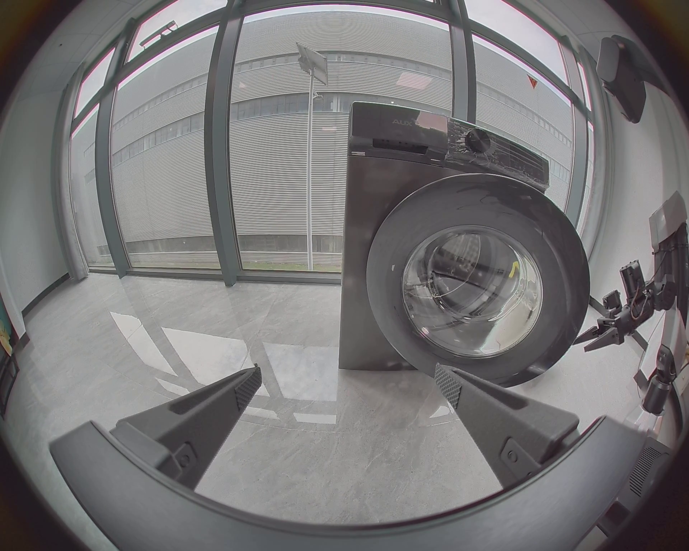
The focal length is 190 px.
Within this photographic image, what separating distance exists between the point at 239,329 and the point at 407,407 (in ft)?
2.70

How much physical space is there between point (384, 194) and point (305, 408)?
683 millimetres

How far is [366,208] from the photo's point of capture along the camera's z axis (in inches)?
16.07

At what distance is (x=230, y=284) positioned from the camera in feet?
3.95

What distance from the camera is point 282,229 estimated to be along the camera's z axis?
1.19 metres

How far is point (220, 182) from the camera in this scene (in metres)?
0.95

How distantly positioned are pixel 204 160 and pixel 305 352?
132.4 centimetres

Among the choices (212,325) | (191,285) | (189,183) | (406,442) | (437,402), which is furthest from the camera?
(191,285)

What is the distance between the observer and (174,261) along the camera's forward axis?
49.32 inches

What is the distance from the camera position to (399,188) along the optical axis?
383 millimetres

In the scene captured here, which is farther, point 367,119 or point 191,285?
point 191,285

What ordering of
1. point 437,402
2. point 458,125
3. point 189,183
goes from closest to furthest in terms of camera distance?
1. point 458,125
2. point 437,402
3. point 189,183

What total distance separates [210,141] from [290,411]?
54.29 inches

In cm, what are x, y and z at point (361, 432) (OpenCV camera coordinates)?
(5.4, 49.0, 47.6)

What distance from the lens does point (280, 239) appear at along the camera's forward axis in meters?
1.22

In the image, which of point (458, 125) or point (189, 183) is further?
point (189, 183)

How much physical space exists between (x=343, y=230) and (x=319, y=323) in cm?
62.6

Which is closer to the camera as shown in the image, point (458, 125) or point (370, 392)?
point (458, 125)

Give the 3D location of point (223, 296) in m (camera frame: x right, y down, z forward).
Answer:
(-0.783, 0.142, 1.089)

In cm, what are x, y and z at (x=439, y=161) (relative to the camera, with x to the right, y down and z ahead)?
(21.1, -25.1, 34.4)

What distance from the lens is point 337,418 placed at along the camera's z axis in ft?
1.69

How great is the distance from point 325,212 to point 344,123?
54.8 centimetres

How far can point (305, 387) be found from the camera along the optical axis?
61.6cm
